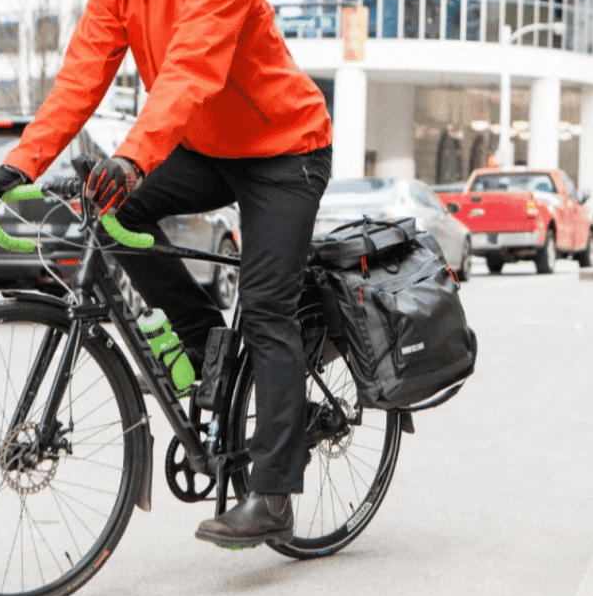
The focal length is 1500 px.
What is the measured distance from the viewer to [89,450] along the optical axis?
3.72 metres

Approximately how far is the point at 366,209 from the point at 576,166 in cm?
5613

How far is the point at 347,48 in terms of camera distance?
43003 mm

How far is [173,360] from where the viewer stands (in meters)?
3.95

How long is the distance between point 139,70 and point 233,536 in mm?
1249

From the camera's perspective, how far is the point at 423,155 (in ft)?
241

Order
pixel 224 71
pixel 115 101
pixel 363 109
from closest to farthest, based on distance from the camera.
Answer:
1. pixel 224 71
2. pixel 115 101
3. pixel 363 109

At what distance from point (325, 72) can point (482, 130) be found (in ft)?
38.0

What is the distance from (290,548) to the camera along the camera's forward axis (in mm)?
4248

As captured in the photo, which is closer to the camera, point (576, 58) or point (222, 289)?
point (222, 289)

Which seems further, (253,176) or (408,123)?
(408,123)

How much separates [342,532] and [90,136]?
7.93 metres

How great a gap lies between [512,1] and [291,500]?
203ft

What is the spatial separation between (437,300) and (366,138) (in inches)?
2691

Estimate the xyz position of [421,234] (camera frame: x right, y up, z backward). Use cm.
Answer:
(37, 19, -449)

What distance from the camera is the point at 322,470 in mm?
4427

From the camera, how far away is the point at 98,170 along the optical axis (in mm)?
3405

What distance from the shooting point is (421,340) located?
420 centimetres

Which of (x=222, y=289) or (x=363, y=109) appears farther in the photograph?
(x=363, y=109)

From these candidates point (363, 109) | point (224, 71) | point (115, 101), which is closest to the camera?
point (224, 71)

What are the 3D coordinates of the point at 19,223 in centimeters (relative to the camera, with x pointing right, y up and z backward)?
(-210, 56, -1133)

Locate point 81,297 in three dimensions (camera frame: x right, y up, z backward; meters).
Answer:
(-0.53, 0.00, -3.71)

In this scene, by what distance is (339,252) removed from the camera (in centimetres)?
424
